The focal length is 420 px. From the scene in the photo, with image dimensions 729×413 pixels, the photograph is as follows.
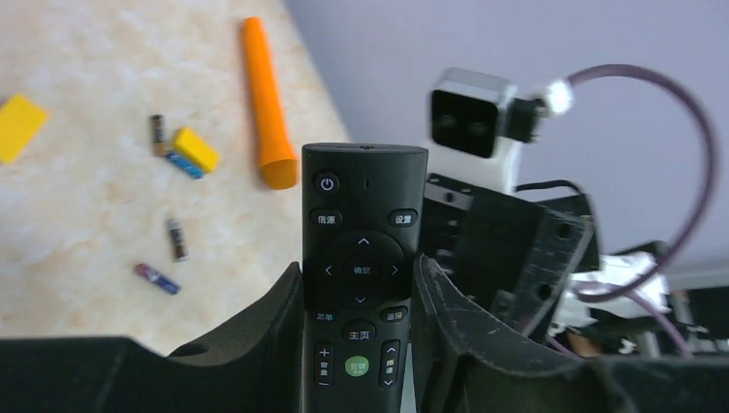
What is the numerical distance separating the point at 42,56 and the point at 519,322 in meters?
0.42

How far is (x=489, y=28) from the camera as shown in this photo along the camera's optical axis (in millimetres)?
642

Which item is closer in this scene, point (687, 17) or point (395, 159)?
point (395, 159)

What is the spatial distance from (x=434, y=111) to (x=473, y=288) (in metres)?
0.10

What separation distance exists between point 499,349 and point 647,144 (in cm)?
72.6

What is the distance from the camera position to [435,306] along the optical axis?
0.10m

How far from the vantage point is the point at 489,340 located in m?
0.08

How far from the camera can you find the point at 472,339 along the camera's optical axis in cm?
7.9

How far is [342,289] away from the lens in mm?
140

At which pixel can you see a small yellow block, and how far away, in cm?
(196,148), 44.7 cm

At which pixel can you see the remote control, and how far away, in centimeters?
(364, 190), 13.3 centimeters

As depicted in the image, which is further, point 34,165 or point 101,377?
point 34,165

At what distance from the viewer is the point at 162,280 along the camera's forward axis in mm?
389

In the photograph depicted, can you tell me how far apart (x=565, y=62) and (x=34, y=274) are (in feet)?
2.27

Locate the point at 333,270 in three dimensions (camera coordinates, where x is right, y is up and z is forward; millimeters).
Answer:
(-10, -21, 138)

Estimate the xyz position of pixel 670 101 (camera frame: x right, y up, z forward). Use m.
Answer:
(0.450, 0.155, 0.612)

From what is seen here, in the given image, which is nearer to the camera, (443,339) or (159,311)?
(443,339)

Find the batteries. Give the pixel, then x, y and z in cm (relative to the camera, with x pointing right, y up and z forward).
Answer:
(177, 238), at (-18.6, -3.3, 41.5)

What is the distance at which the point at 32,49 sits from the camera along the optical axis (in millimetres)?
343

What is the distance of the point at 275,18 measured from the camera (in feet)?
2.12
